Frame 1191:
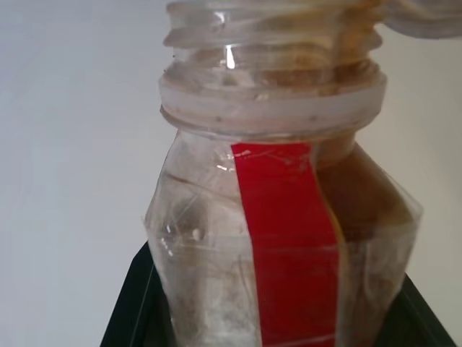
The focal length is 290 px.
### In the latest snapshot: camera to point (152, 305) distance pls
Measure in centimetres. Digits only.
6.1

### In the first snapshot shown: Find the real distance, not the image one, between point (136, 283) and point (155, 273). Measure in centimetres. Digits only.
0.4

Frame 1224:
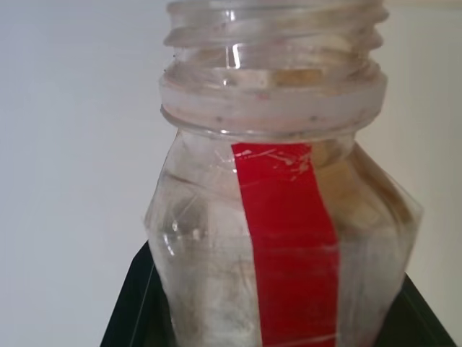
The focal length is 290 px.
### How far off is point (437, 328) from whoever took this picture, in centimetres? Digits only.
6.3

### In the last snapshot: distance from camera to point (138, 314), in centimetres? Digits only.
6.0

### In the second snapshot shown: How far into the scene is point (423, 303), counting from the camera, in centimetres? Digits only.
6.8

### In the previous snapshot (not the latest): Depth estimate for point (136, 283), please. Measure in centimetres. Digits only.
6.5

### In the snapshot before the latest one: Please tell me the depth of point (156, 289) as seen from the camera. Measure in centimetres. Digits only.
6.3

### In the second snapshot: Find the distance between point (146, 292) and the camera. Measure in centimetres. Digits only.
6.4

